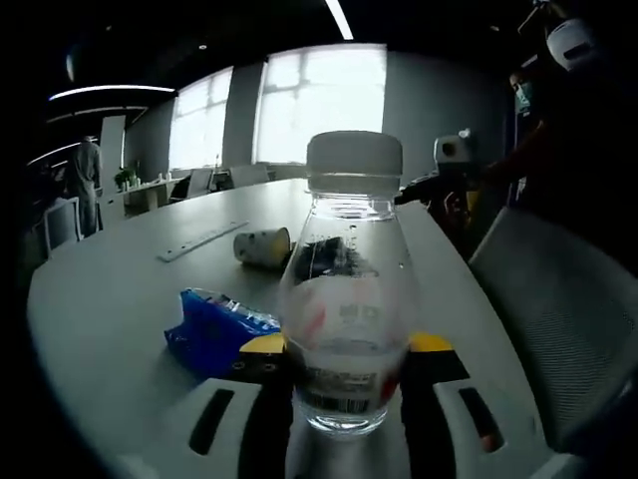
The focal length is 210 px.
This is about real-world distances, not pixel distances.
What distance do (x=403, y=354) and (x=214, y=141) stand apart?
3.791 m

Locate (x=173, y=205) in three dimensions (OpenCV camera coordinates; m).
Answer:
(-0.770, -0.188, 0.747)

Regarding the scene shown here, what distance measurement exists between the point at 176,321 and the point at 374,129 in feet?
8.437

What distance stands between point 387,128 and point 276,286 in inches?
93.07

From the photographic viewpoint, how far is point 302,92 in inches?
87.39

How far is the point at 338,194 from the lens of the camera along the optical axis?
2.70 inches

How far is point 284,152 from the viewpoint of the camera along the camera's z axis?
2.568m

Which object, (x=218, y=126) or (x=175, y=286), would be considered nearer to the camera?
(x=175, y=286)

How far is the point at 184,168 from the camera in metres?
3.001

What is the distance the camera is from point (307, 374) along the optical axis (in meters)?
0.077

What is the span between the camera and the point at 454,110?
1.744 metres

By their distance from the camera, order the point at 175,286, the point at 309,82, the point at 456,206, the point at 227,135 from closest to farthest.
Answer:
1. the point at 175,286
2. the point at 456,206
3. the point at 309,82
4. the point at 227,135

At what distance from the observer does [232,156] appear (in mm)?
2691

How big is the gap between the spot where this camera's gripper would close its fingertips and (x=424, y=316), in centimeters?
16.9

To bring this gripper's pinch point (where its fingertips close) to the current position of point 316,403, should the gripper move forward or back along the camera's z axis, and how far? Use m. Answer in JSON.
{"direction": "back", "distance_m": 0.040}

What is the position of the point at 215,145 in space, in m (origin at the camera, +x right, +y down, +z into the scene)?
(-2.022, -1.638, 2.739)

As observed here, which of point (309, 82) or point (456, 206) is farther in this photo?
point (309, 82)

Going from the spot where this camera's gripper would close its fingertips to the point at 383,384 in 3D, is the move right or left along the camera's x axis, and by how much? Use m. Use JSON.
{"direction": "right", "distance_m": 0.021}

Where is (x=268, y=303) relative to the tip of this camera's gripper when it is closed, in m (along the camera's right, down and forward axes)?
(-0.086, 0.023, 0.124)

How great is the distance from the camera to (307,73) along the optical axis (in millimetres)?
2102

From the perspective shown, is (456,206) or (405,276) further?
(456,206)

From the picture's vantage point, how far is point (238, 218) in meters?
0.590

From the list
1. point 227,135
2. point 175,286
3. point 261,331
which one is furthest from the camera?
point 227,135

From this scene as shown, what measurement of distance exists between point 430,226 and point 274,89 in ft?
9.611

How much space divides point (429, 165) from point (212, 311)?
2.429 metres

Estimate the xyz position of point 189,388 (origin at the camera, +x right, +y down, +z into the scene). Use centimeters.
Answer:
(-12.9, 12.3, 11.6)

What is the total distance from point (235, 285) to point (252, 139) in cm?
294.6
